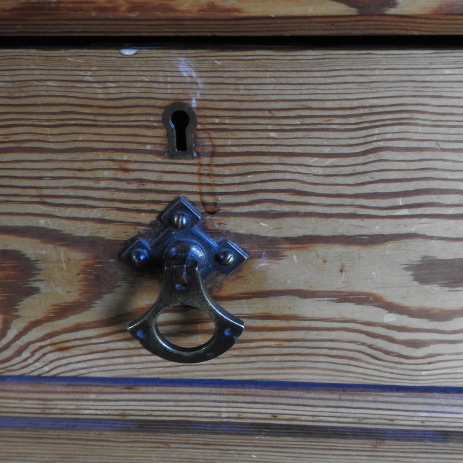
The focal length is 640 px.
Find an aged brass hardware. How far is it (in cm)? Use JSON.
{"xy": [184, 281], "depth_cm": 28.8}
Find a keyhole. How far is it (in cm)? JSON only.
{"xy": [180, 130], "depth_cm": 30.0}
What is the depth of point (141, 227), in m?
0.309
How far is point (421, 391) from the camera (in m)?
0.346
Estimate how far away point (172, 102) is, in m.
0.293
